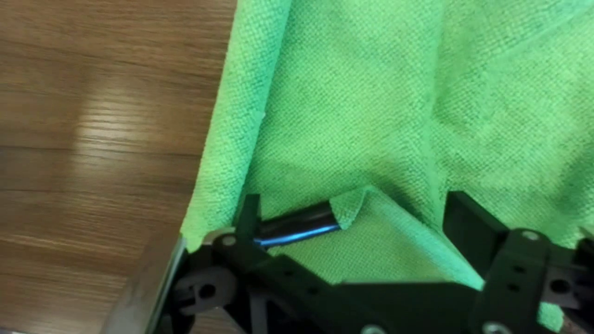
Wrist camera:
How far apart, point to point, are the cloth at (352, 116) and the spot at pixel (66, 237)?
1. 0.21 meters 2. 0.32 meters 3. 0.50 meters 4. 0.14 meters
Answer: 1.
how far away is the spot at pixel (165, 117) from the camera in this shot
1. 0.29 meters 2. 0.20 meters 3. 0.09 meters 4. 0.13 meters
Answer: 2.
Identify whichever of the spot at pixel (150, 225) and the cloth at (352, 116) lies farther from the camera.
1. the spot at pixel (150, 225) 2. the cloth at (352, 116)
Answer: 1.
Determine the additional camera distance of the spot at pixel (66, 237) over the spot at pixel (548, 163).
1. 0.07 meters 2. 0.10 meters
Answer: 1.
If you stretched a string from the spot at pixel (319, 35) straight to the spot at pixel (150, 225), how long would it be?
1. 0.24 meters 2. 0.16 meters 3. 0.10 meters
Answer: 2.
how far away is the spot at pixel (539, 14) from the camera in this shot
1. 0.04 meters 2. 0.15 meters 3. 0.02 meters 4. 0.07 meters
Answer: 2.
what depth is the spot at pixel (319, 35) at
1. 0.16 meters 2. 0.08 meters 3. 0.35 meters 4. 0.04 meters
Answer: 1.
